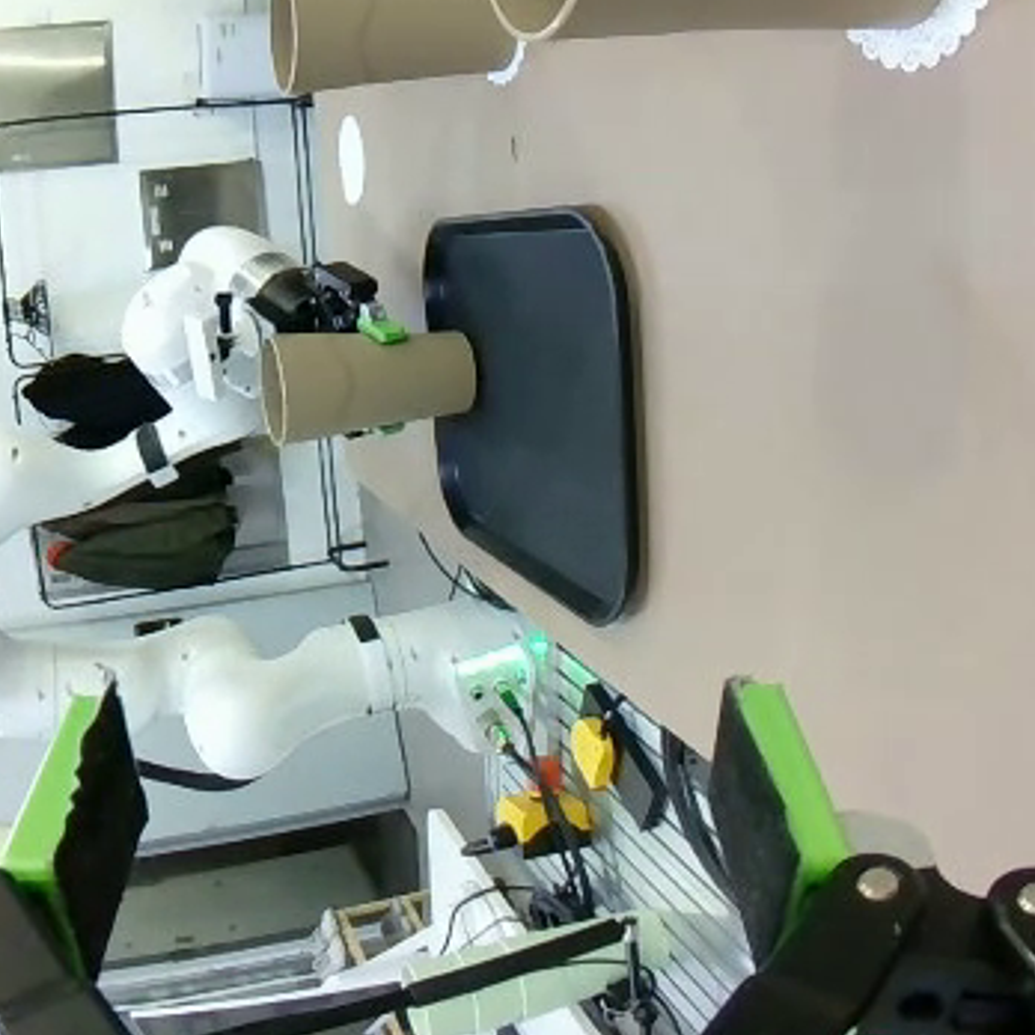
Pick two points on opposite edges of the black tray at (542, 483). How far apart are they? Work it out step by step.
Physical span ≈ 26.4 cm
Edges: (522, 215), (551, 597)
Apparent span = sqrt((551 - 522)^2 + (597 - 215)^2) = 383 px
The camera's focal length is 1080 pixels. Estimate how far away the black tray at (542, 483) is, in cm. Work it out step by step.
Depth = focal length * physical span / apparent span = 1080 * 26.4 / 383 = 74.4 cm
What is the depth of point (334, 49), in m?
0.66
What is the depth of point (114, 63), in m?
4.34
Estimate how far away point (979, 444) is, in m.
0.36
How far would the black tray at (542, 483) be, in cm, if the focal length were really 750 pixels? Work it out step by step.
Depth = focal length * physical span / apparent span = 750 * 26.4 / 383 = 51.7 cm
